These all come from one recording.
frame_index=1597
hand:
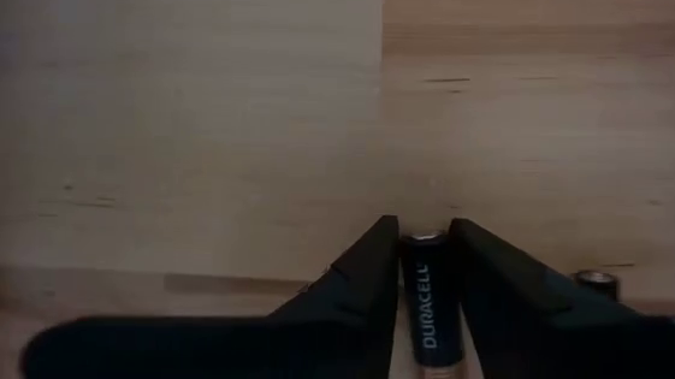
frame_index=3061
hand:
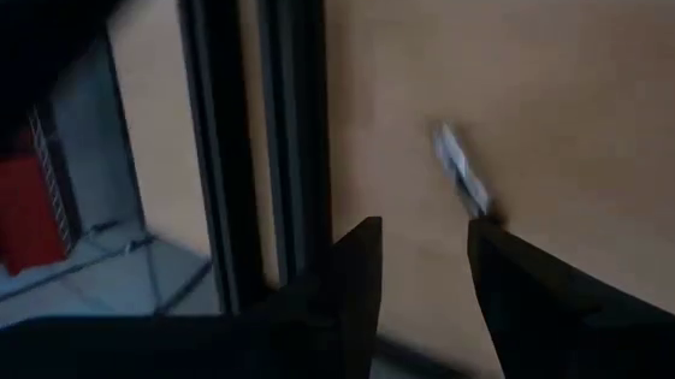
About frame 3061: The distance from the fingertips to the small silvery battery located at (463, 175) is 5.2 cm.
